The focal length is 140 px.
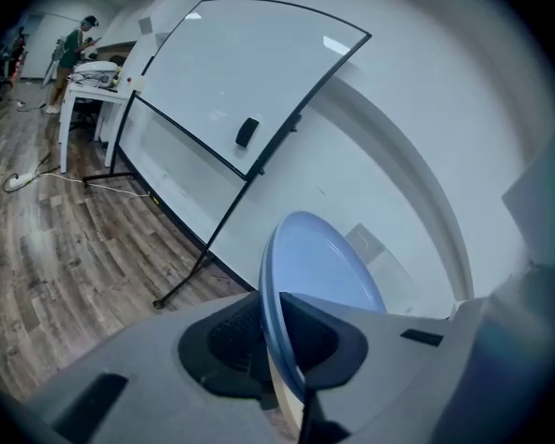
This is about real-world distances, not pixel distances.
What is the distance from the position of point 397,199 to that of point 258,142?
0.844 m

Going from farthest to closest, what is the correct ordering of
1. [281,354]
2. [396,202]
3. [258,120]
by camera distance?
[396,202] > [258,120] > [281,354]

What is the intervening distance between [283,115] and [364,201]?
0.634 meters

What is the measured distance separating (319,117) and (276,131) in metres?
0.406

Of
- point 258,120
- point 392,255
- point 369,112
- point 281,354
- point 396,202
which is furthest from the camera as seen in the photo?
point 396,202

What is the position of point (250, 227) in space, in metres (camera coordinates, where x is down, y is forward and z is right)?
(0.038, 0.950, -0.181)

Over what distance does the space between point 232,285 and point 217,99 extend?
3.975 ft

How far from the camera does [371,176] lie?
2.353ft

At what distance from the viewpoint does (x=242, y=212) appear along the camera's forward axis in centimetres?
93.1

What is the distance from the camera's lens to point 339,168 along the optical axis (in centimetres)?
74.3

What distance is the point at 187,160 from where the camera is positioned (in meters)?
0.905

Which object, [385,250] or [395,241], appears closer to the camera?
[385,250]

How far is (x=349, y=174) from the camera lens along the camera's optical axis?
741 millimetres

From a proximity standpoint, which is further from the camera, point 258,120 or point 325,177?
point 325,177

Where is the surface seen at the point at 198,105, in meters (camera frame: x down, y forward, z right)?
(-0.544, 0.490, -0.358)

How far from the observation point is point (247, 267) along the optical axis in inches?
41.41

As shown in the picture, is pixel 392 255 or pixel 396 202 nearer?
pixel 392 255

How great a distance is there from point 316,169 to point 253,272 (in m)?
0.854

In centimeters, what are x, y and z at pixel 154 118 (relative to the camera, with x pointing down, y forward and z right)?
(-95.7, 85.3, -110.9)

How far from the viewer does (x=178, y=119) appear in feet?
1.719

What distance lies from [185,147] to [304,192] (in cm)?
94.2

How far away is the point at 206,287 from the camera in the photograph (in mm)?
896

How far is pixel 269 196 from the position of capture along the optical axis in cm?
86.7
